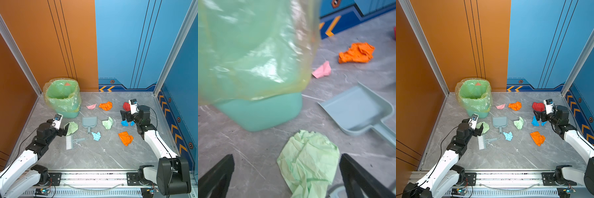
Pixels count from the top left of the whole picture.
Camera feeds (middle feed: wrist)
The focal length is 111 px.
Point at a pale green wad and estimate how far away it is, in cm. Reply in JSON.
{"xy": [309, 161], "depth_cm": 21.7}
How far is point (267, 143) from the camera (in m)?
0.27
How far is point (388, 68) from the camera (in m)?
0.33
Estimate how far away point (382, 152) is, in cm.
21.2
